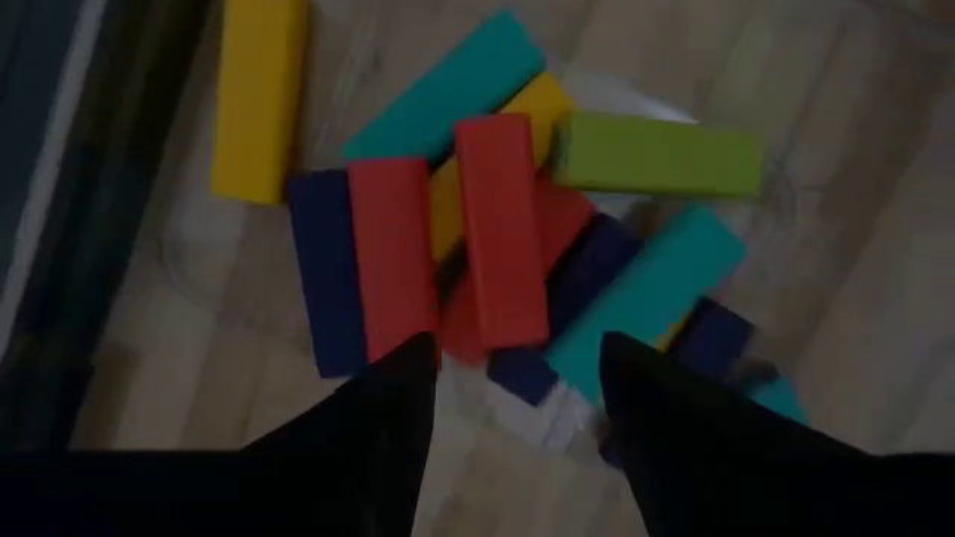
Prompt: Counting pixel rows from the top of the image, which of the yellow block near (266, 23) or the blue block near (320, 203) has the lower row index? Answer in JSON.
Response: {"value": "the yellow block"}

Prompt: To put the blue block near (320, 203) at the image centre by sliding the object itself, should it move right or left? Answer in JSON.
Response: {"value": "right"}

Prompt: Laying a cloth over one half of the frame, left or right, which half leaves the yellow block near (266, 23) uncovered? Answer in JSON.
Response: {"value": "right"}

